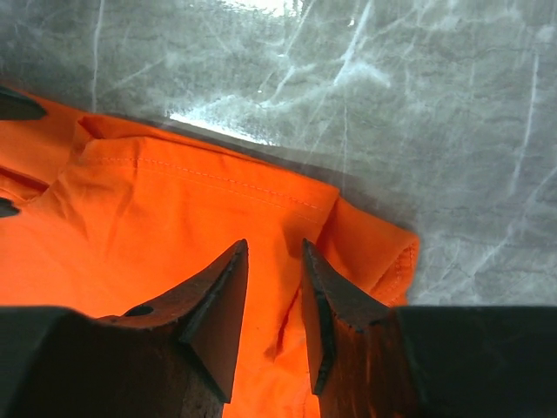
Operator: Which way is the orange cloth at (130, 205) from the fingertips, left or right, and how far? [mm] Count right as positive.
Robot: -82
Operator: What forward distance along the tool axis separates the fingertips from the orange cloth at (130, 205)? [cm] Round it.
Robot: 4
